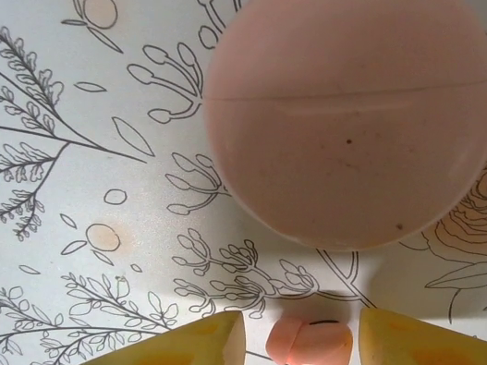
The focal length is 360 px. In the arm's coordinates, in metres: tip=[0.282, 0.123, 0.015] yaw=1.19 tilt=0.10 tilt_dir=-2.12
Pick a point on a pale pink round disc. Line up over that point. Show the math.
Pale pink round disc: at (351, 105)
Spot straight below the gripper: (302, 319)
Offset right in the picture ≈ 0.009 m
Offset up in the picture ≈ 0.060 m
Picture right, in the arm's axes = (cos(yaw), sin(yaw)) = (cos(1.19), sin(1.19)) = (0.372, 0.928)
Picture up, in the arm's axes = (-sin(yaw), cos(yaw)) = (-0.928, 0.372)
Move = offset right * picture right + offset up * picture up = 0.009 * (0.372, 0.928) + 0.060 * (-0.928, 0.372) = (-0.052, 0.031) m
Goal = tip + move = (0.282, 0.123) + (-0.052, 0.031) = (0.230, 0.154) m
Length of the move = sqrt((-0.052)^2 + 0.031^2) = 0.061 m
Already lined up (within 0.02 m)? 0.061 >= 0.02, so no
